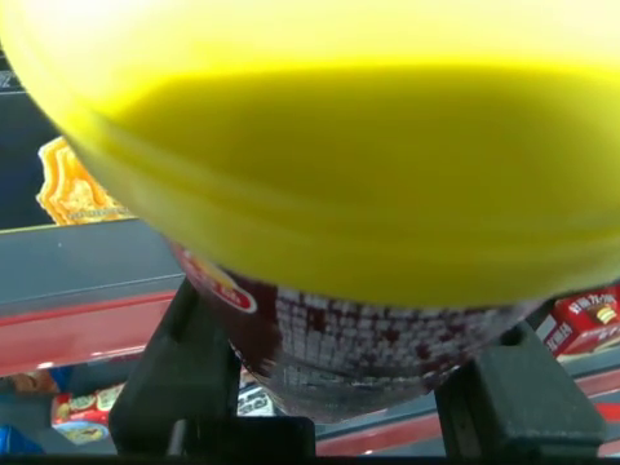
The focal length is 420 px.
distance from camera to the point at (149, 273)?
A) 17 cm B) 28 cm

B

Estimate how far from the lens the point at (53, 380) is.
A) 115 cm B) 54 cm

B

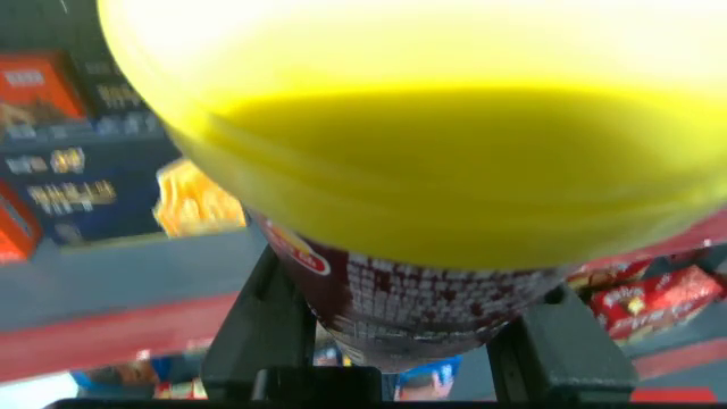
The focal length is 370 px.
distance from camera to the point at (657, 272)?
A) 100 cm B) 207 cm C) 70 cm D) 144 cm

C

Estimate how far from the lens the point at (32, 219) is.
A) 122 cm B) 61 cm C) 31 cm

C

